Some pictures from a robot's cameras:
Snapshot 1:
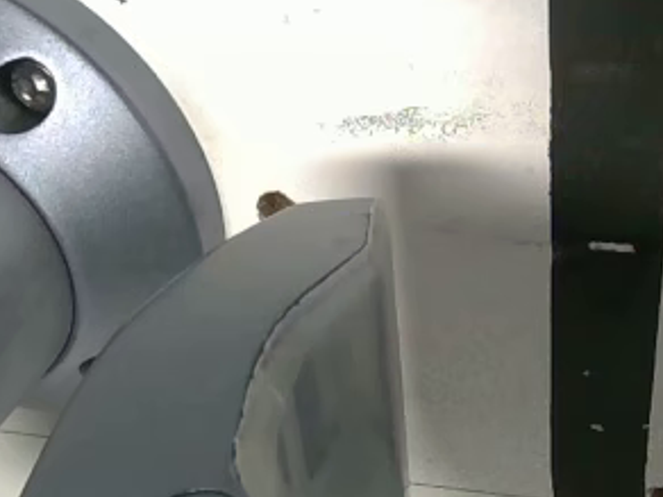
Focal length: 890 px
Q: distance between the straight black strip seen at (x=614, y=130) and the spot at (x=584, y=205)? ~0.015 metres.
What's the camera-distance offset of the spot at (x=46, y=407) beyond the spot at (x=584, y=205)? ~0.056 metres.
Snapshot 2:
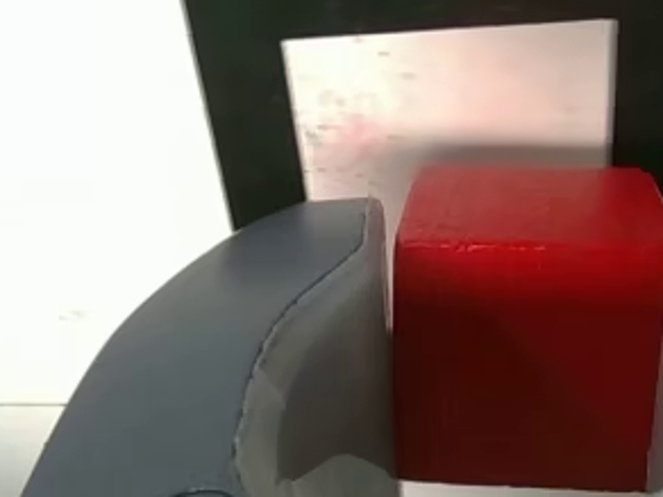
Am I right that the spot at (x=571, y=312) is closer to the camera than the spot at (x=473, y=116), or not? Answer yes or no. Yes.
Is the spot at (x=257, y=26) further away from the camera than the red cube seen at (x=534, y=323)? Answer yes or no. Yes.
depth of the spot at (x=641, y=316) ~0.112 metres.
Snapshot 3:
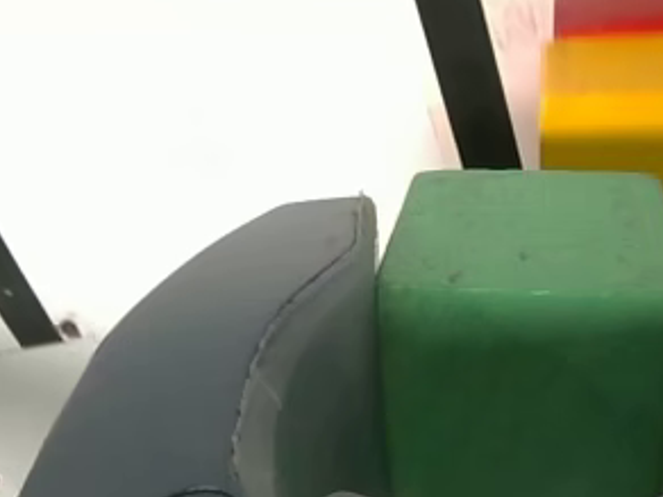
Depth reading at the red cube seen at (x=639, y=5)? ~0.223 metres.
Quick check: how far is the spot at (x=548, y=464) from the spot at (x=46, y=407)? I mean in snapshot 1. ~0.116 metres.
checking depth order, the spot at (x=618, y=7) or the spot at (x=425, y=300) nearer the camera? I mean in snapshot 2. The spot at (x=425, y=300).
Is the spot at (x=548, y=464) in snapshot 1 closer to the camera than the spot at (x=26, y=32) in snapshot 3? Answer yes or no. Yes.
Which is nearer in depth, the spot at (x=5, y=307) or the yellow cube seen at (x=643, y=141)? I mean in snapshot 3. The yellow cube seen at (x=643, y=141).
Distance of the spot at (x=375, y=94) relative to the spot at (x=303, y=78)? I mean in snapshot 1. ~0.013 metres.
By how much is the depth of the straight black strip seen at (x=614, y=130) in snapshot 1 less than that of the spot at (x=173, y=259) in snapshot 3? 0.173 metres.
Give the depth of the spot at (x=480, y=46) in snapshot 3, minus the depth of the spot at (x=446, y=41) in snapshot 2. 0.090 metres.
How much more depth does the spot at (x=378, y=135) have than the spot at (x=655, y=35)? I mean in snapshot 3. ~0.071 metres.
